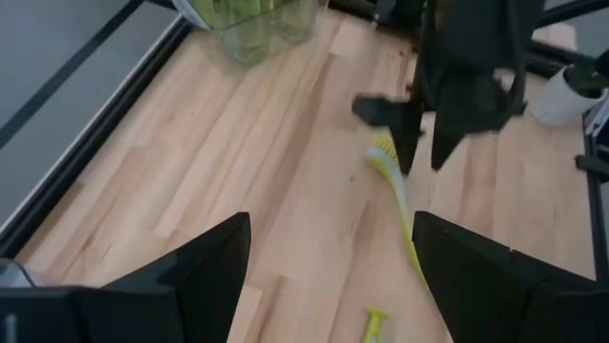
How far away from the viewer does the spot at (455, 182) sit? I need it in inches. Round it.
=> Roughly 19 inches from the viewpoint.
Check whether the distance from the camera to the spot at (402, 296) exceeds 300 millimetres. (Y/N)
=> Y.
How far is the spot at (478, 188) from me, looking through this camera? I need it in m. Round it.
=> 0.47 metres or so.
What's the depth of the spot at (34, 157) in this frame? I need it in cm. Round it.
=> It's 129 centimetres away.
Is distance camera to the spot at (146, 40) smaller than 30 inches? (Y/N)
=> N.
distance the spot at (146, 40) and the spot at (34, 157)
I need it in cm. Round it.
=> It comes to 78 centimetres.
